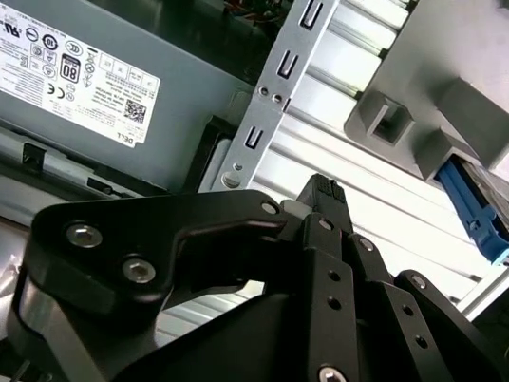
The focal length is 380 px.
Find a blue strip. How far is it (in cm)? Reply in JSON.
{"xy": [476, 216], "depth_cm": 25.8}
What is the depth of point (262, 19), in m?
0.29
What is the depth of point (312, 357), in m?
0.07
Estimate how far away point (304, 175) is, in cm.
38.1
